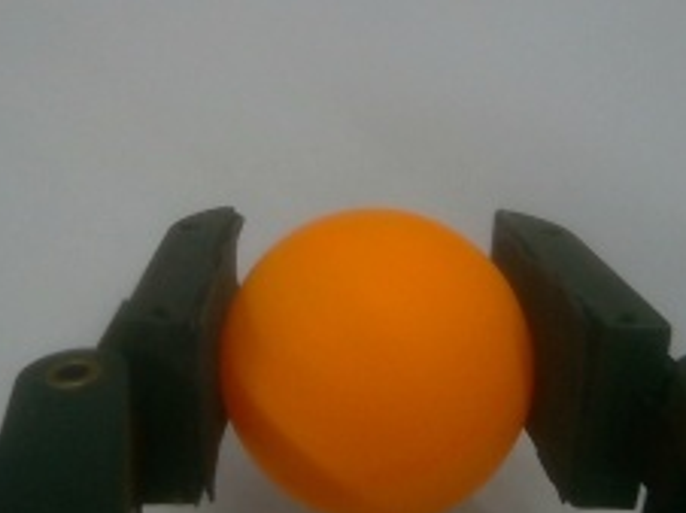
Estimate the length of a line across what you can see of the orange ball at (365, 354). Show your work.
Physical span ~ 3.4 cm
Endpoints: (266, 255), (487, 476)
Span in the image = sqrt((487 - 266)**2 + (476 - 255)**2) = 313 px
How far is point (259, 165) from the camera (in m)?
0.17
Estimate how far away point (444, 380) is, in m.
0.06
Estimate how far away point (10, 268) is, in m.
0.15
